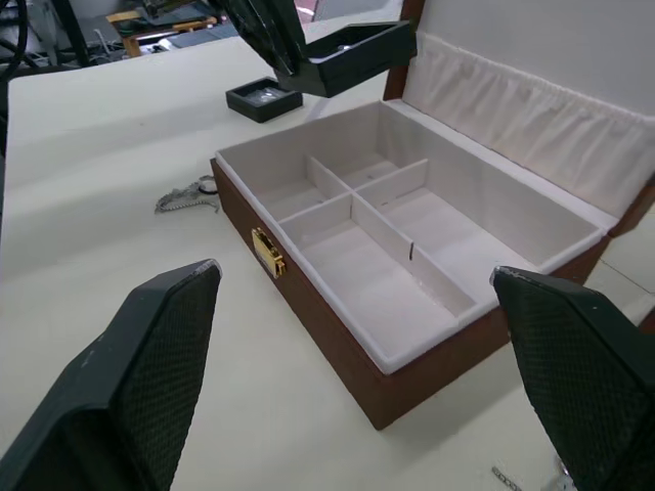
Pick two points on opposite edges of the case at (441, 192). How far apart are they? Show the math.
Actual span: about 22.4 cm
Edges: (287, 299), (583, 94)
Span in pixels = sqrt((583 - 287)^2 + (299 - 94)^2) = 360 px
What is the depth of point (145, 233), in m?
0.33
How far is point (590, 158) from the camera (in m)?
0.25
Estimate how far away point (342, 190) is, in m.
0.32
